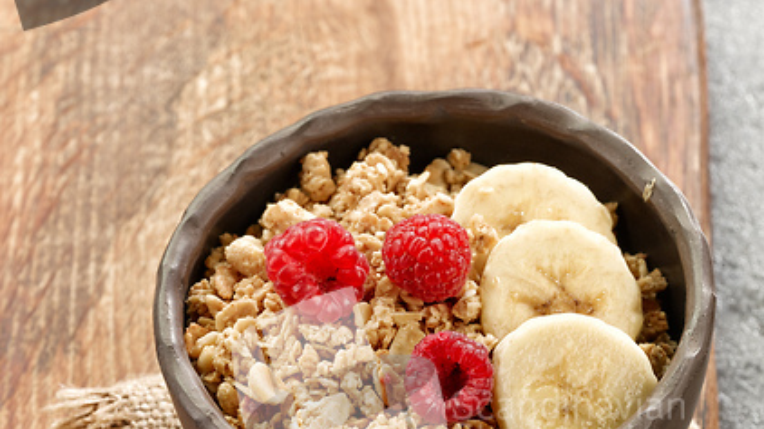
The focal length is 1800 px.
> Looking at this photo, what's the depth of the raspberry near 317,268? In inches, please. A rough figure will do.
15 in
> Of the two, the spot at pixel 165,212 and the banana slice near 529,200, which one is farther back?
the spot at pixel 165,212
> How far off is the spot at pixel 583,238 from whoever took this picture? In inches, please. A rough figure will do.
16 in
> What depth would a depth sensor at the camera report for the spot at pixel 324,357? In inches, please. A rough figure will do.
15 in
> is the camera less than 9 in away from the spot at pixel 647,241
nope
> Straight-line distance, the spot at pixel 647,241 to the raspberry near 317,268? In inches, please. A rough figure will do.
3 in
